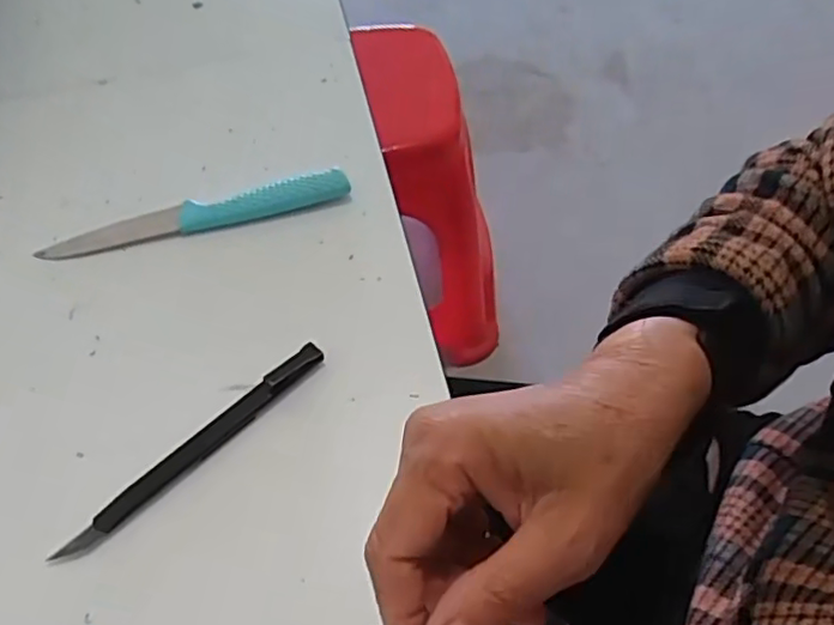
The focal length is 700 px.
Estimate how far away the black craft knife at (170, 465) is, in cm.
32.9
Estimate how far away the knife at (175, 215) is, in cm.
41.0
